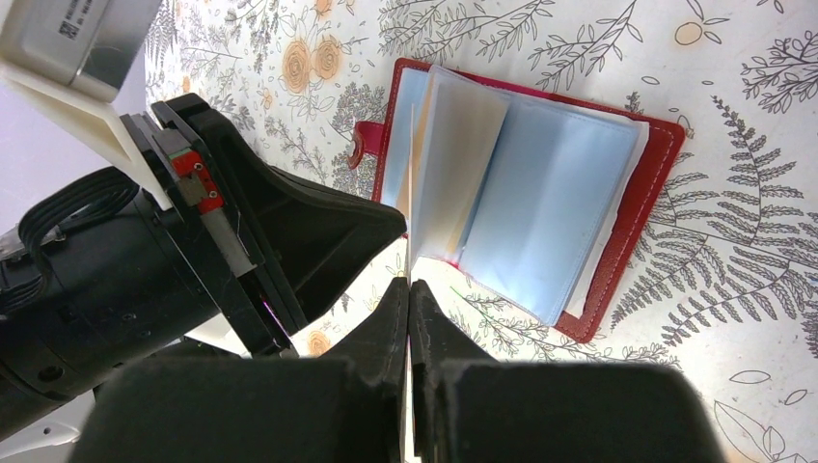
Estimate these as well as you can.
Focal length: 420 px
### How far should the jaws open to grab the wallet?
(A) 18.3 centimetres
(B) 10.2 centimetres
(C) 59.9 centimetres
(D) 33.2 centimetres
(B)

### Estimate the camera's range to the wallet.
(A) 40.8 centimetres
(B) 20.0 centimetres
(B)

